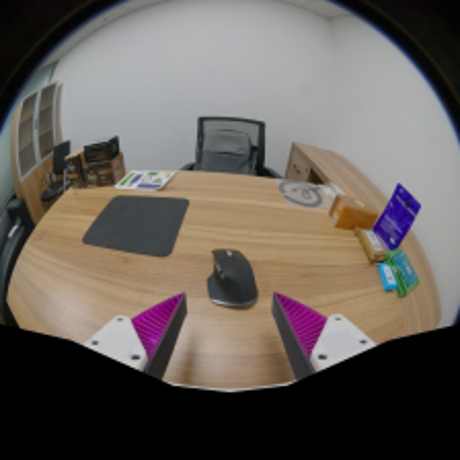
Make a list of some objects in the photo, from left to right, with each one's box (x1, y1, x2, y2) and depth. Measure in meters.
black mouse pad: [82, 195, 189, 257], 0.391 m
brown cardboard box: [82, 152, 125, 187], 0.490 m
black office chair: [181, 117, 281, 179], 0.919 m
black computer mouse: [207, 248, 259, 308], 0.270 m
brown cardboard box: [329, 195, 378, 230], 0.421 m
brown cardboard box: [355, 228, 388, 263], 0.350 m

